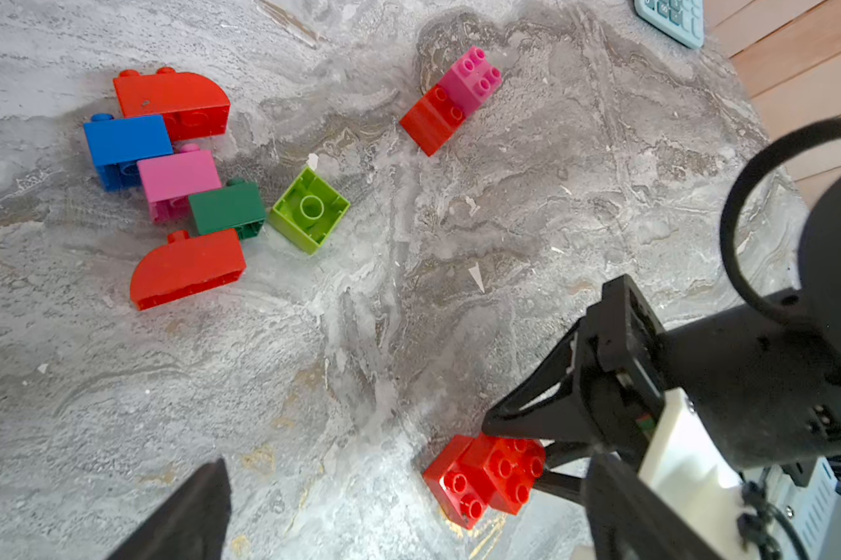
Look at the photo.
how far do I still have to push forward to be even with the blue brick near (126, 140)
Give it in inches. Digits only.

5.0

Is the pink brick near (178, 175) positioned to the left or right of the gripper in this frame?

left

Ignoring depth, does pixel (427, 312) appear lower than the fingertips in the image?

no

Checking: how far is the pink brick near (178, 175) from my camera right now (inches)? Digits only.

7.8

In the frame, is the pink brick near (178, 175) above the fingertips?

yes

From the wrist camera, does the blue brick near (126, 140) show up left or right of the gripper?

left

